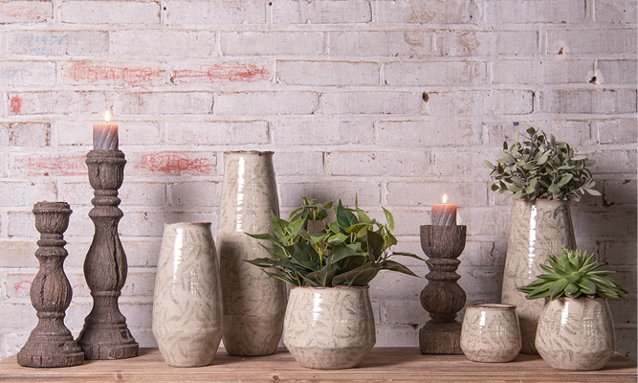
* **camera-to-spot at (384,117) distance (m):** 1.93
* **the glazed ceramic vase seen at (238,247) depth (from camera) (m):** 1.74
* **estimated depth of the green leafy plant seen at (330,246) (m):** 1.66
